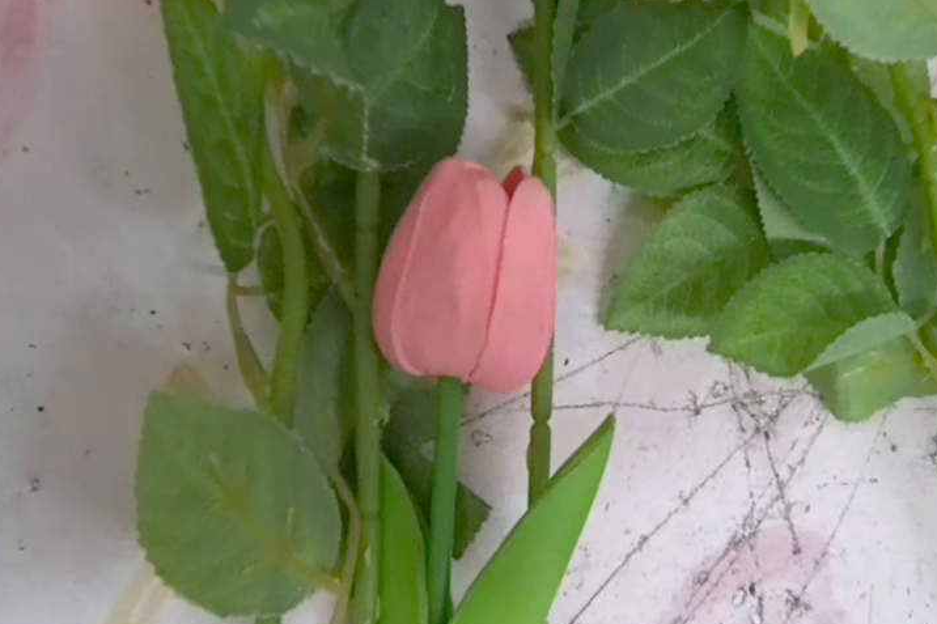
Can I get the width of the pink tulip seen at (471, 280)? 36 mm.
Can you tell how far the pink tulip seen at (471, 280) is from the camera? 172 mm.
